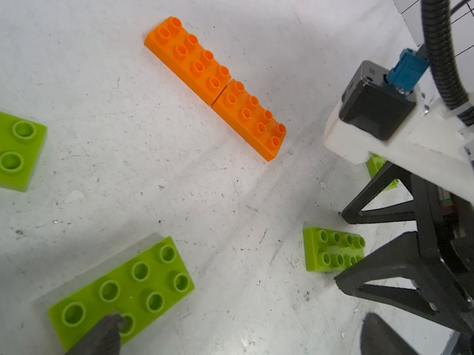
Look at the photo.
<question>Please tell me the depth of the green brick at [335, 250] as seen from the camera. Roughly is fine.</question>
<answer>~23 centimeters</answer>
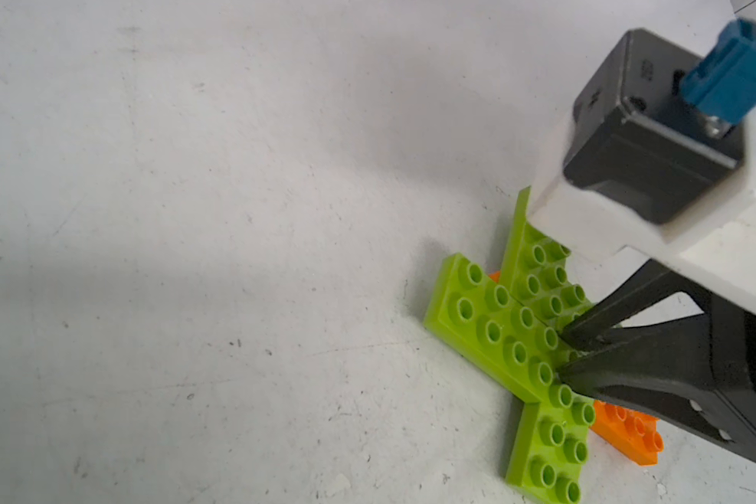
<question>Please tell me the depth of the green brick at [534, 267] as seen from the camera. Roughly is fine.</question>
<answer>~24 centimeters</answer>
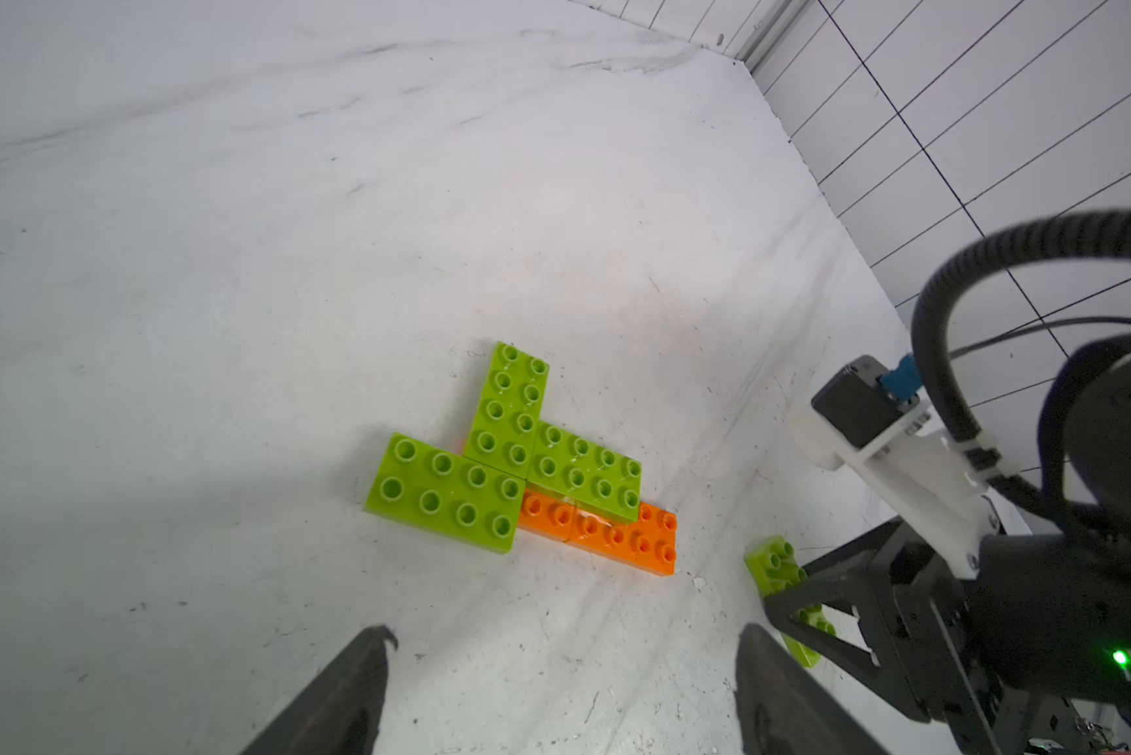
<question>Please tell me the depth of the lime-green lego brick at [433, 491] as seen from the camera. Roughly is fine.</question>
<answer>~18 centimeters</answer>
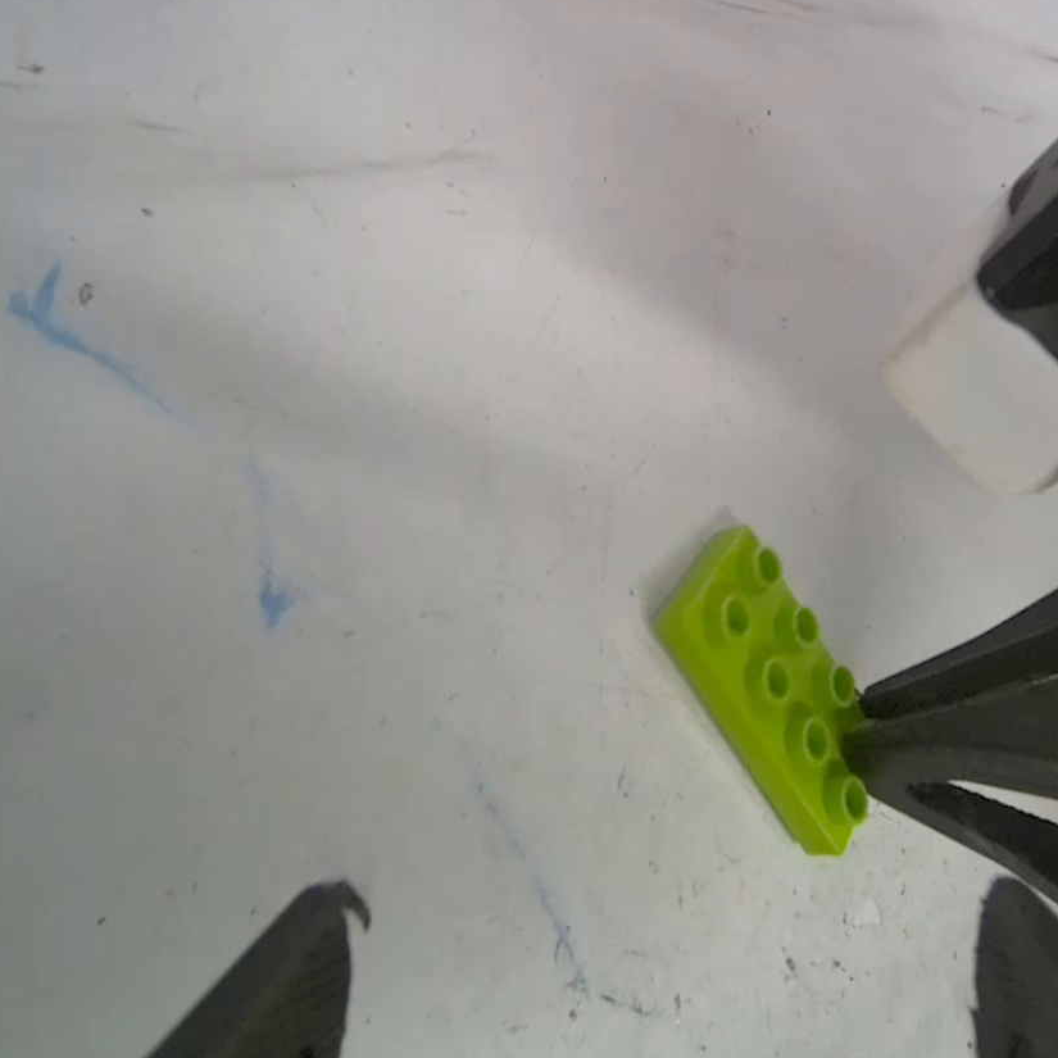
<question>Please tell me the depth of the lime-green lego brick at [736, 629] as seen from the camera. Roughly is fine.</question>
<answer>~19 centimeters</answer>
